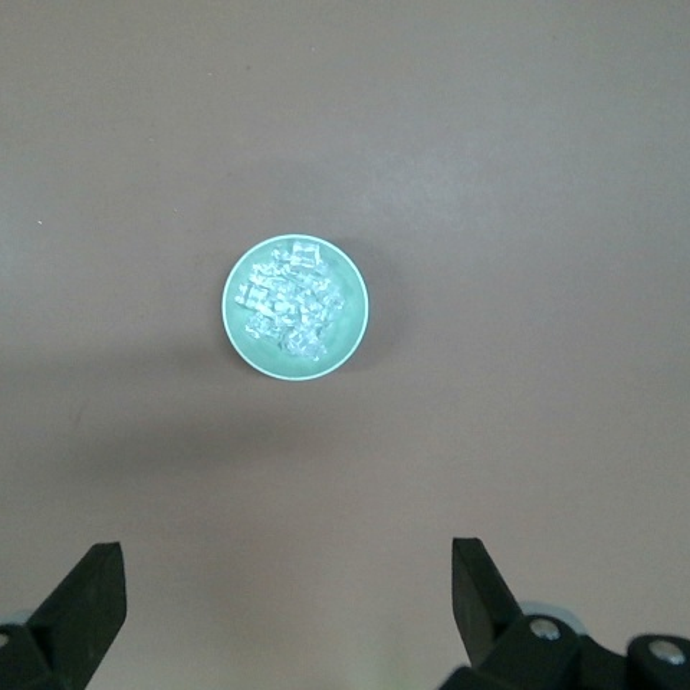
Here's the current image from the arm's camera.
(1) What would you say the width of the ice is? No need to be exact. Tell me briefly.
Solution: Approximately 0.09 metres.
